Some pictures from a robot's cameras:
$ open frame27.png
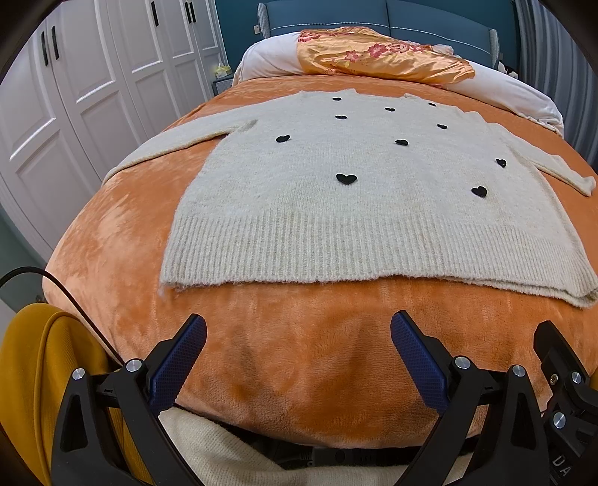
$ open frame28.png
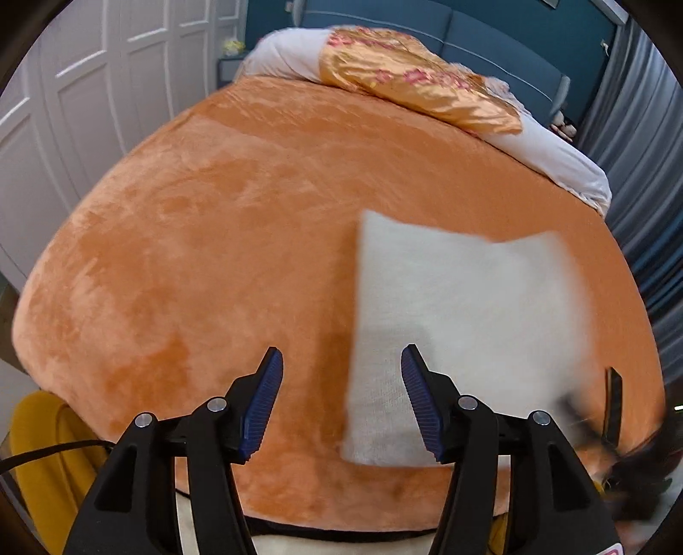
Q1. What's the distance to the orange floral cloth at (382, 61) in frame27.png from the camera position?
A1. 62.4 cm.

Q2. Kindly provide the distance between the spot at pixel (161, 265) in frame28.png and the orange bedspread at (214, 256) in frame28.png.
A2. I get 6.9 cm.

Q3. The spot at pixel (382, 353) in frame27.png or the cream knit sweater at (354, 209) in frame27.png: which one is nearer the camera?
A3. The spot at pixel (382, 353) in frame27.png is nearer.

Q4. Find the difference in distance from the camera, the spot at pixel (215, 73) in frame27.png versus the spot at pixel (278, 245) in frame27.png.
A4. About 121.9 cm further away.

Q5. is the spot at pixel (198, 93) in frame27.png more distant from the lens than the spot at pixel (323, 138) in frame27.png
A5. Yes.

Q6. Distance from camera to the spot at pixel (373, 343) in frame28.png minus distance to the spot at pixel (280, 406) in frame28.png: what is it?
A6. It's 5.0 cm deeper.

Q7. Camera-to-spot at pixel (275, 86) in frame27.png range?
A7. The camera is 62.8 cm from the spot at pixel (275, 86) in frame27.png.

